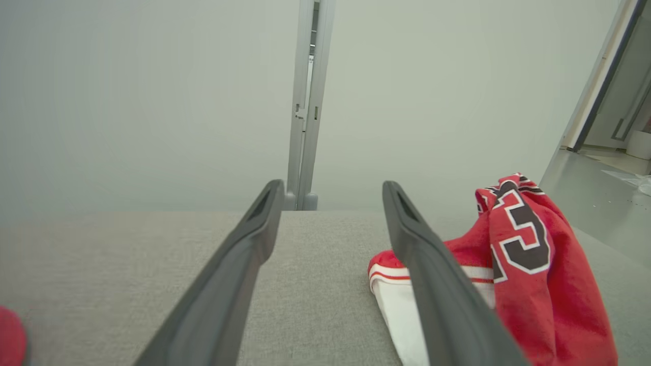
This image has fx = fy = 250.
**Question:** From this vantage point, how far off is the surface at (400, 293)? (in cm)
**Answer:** 25.5 centimeters

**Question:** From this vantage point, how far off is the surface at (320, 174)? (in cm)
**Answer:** 75.5 centimeters

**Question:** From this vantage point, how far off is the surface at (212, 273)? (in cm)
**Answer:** 6.4 centimeters

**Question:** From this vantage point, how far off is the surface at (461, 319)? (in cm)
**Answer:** 5.6 centimeters

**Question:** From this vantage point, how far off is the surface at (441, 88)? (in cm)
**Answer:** 72.5 centimeters

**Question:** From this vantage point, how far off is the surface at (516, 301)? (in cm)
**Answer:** 18.3 centimeters

